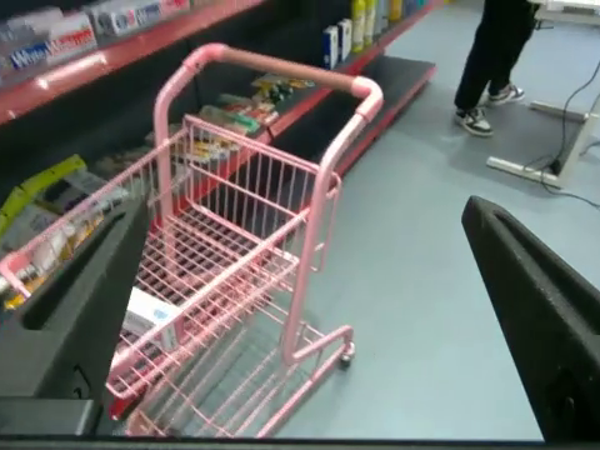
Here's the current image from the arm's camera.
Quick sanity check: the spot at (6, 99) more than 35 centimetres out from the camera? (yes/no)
yes

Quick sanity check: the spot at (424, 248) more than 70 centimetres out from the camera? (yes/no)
yes

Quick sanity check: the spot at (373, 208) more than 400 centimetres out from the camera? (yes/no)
no

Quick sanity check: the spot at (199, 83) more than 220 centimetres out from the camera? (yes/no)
no

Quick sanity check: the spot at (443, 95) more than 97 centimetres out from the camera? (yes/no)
yes

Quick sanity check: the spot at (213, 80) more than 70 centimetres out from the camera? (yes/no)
yes

